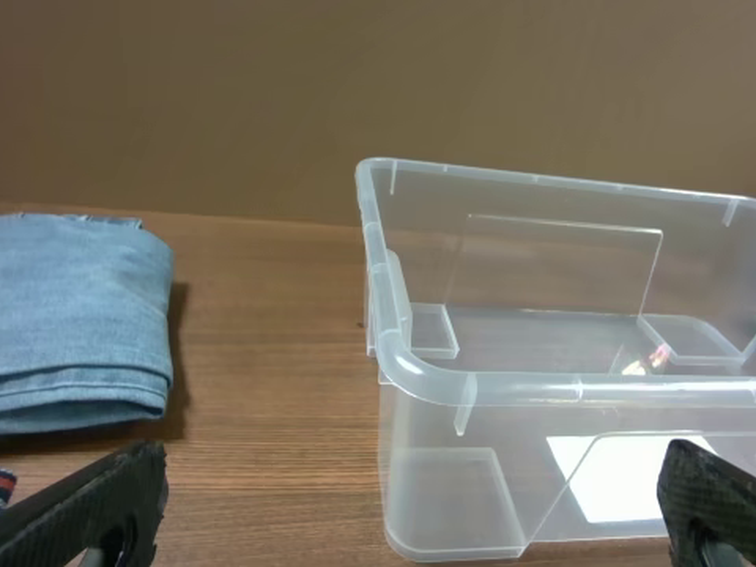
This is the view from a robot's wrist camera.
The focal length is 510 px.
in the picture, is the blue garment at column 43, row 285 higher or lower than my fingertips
higher
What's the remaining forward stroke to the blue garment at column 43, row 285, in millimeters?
233
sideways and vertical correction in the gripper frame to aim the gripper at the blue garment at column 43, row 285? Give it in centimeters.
left by 25.1 and down by 7.7
